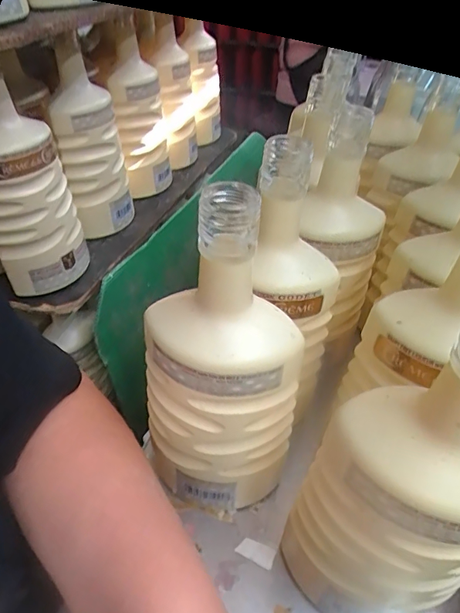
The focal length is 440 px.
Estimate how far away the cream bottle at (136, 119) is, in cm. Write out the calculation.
Endpoints: (120, 20), (155, 195)
Physical size: about 24.5 cm
Apparent size = sqrt((155 - 120)^2 + (195 - 20)^2) = 178 px
Distance from the camera = focal length * physical size / apparent size = 440 * 24.5 / 178 = 60.6 cm
